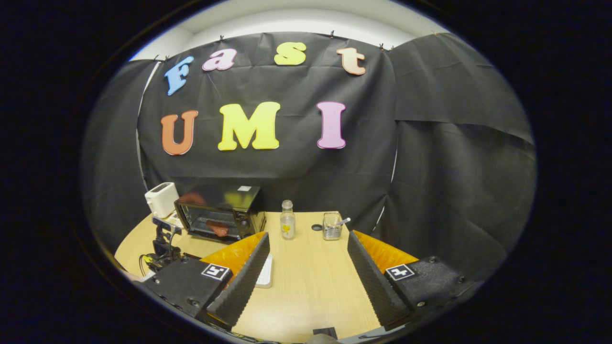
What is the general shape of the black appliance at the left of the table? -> It is a rectangular box shape.
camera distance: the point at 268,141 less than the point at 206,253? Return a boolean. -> false
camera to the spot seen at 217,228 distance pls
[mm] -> Its depth is about 512 millimetres.
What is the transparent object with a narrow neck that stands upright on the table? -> It is a clear bottle.
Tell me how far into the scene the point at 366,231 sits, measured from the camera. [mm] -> The point at 366,231 sits about 1027 millimetres away.
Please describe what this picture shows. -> The picture shows a fisheye view of a two-jawed gripper before a table holding several objects, with colourful letters displayed on a black cloth backdrop.
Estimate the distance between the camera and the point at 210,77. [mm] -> It's about 626 millimetres away.
